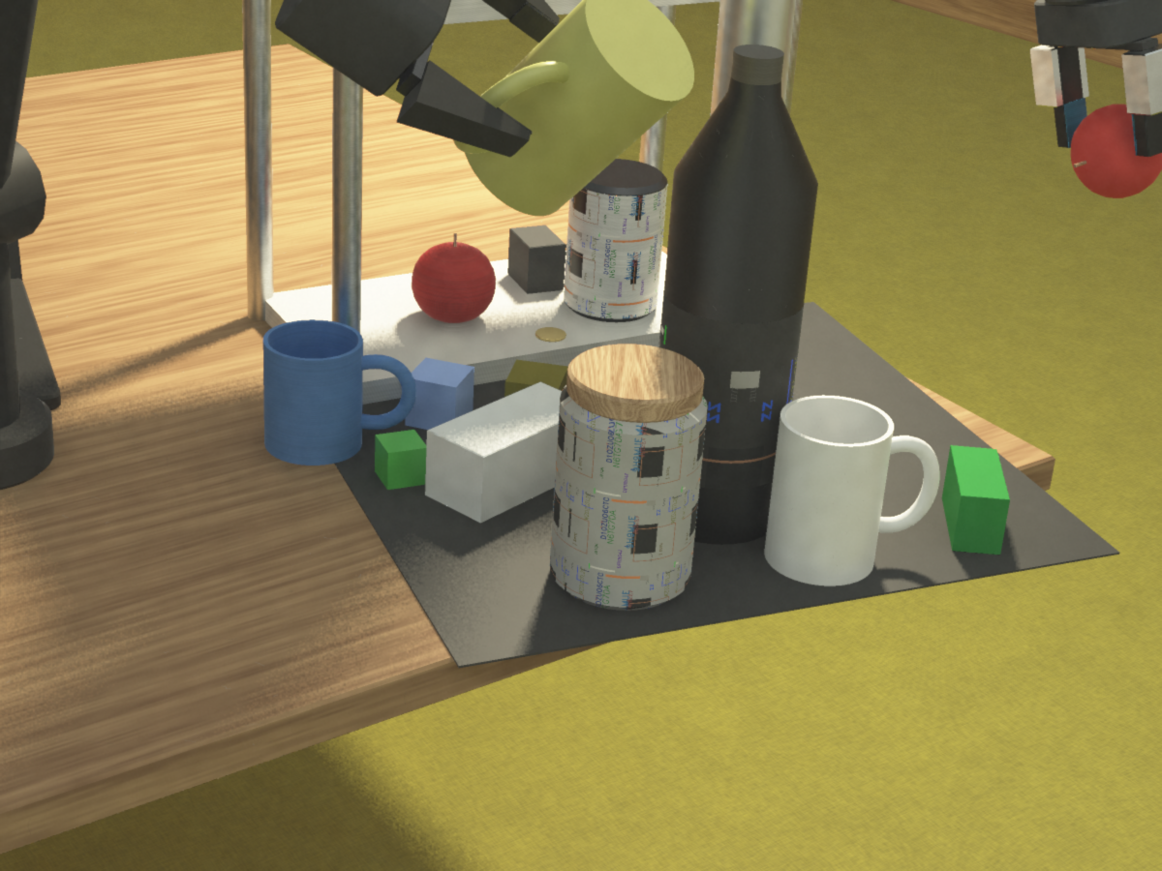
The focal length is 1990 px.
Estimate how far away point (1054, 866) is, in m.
2.073
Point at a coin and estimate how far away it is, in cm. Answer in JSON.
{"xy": [550, 334], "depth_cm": 150.8}
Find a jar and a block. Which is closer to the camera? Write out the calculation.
Jar: pixel (627, 476), depth ~ 115.2 cm
Block: pixel (495, 454), depth ~ 127.0 cm
Depths: 115.2 < 127.0
Closer: jar
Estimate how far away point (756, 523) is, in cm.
128.0
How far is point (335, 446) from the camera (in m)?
1.340
